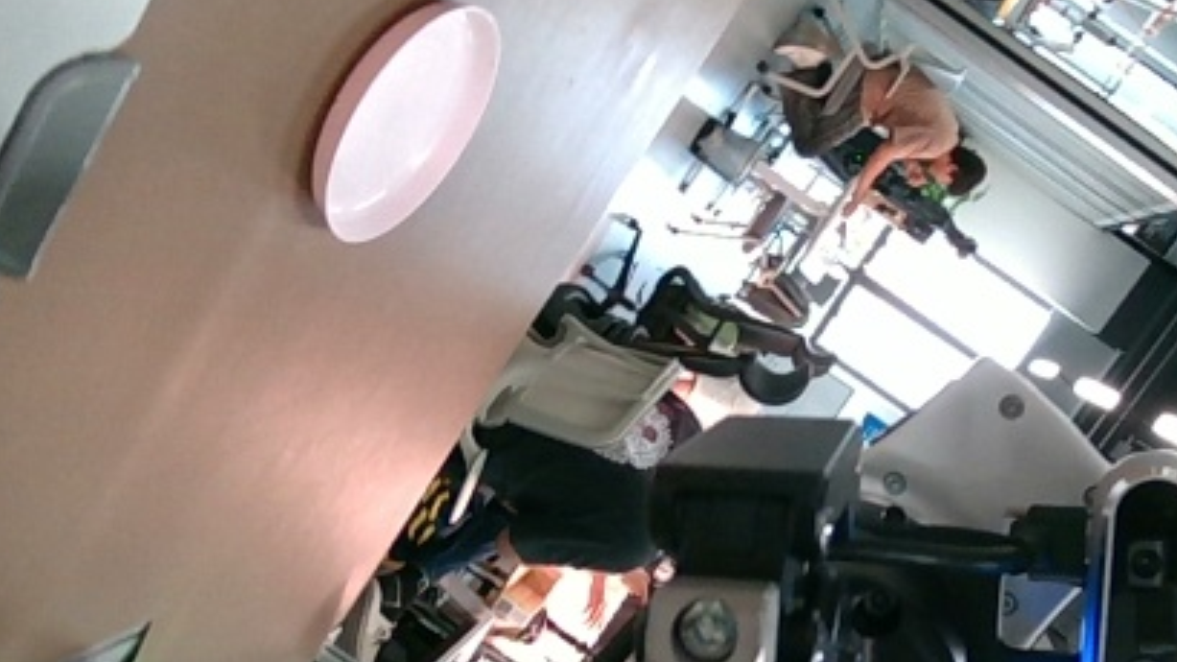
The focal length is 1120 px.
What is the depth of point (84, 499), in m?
0.719
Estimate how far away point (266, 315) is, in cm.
78.7
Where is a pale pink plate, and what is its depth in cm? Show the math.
Pixel: (407, 113)
Edge pixels: (331, 225), (474, 10)
Span in pixels = √((474 - 331)² + (225 - 10)²) = 258 px
Actual span ≈ 17.7 cm
Depth = focal length × actual span / span in pixels = 1120 × 17.7 / 258 = 76.8 cm
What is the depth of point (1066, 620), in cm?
26.6
